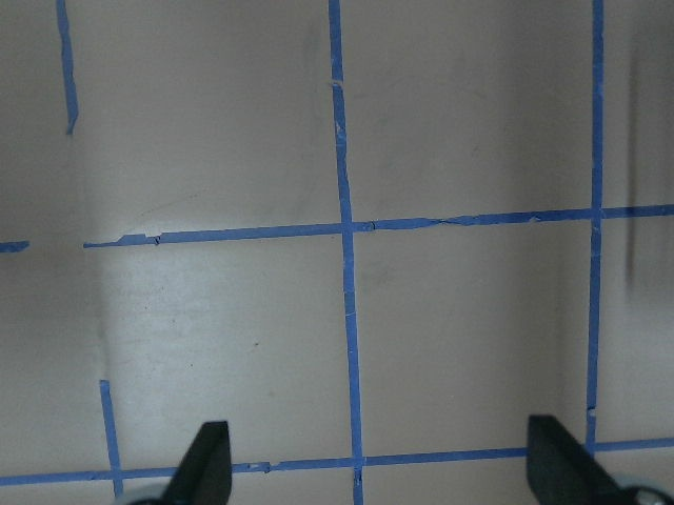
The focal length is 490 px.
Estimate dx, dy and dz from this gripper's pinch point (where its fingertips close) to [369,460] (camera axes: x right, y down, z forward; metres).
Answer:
(0.015, 0.154, 0.332)

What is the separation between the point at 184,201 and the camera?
453 mm

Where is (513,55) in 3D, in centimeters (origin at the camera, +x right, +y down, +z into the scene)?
(15.3, -17.5, 43.7)

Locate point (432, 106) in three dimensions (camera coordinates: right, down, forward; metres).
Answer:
(0.081, -0.130, 0.443)

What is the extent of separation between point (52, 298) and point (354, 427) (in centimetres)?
31.9

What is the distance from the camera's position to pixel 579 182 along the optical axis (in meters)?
0.454

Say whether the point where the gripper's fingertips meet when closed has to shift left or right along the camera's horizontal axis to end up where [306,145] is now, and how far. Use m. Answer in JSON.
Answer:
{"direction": "left", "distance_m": 0.044}

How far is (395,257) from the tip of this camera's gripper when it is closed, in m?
0.310

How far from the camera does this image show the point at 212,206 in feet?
1.490

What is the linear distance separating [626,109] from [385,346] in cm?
31.4

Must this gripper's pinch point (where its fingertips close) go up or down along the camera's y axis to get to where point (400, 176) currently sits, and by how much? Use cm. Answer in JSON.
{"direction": "up", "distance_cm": 12.8}

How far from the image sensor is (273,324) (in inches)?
18.55

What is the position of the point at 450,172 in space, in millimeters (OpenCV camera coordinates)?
(99, -72, 452)

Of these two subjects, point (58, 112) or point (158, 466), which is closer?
point (58, 112)

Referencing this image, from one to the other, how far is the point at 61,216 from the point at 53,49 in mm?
149

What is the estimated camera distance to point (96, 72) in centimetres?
43.5

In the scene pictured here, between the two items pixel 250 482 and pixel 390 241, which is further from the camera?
pixel 250 482

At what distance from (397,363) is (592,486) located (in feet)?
1.222

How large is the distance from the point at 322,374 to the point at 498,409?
0.589 ft

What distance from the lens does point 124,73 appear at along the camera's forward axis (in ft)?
1.430

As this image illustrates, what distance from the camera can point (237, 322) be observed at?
1.543ft

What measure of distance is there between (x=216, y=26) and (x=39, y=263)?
0.276m

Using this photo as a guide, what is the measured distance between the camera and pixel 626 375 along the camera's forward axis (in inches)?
18.98

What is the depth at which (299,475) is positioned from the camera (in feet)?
1.620

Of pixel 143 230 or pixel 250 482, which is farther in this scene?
pixel 250 482
